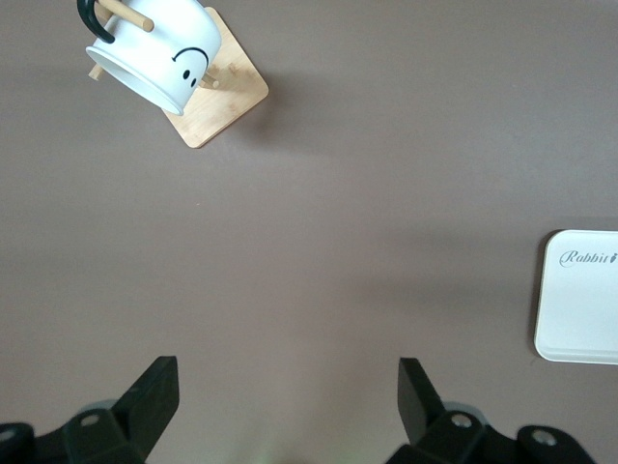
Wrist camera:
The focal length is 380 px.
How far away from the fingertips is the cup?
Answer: Around 11.2 inches to the cup.
